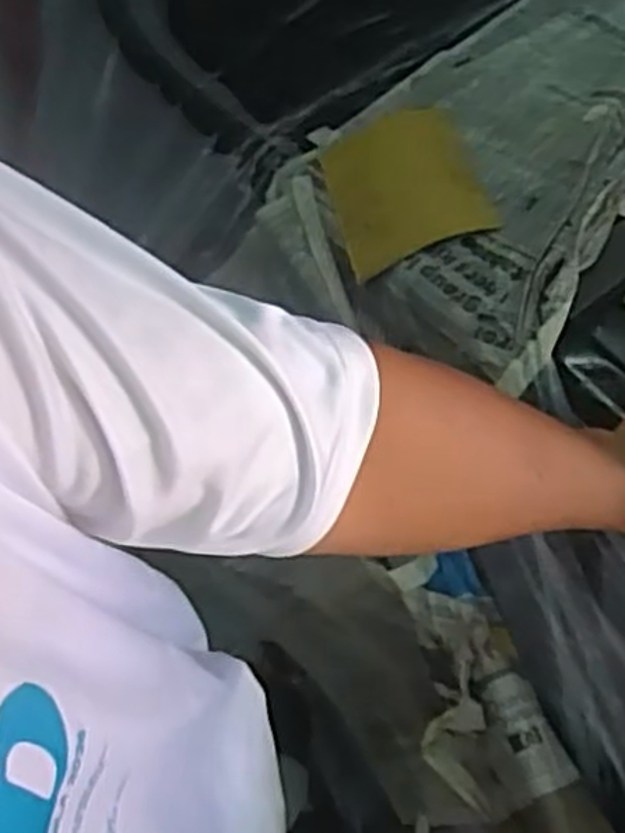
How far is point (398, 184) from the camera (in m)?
0.701
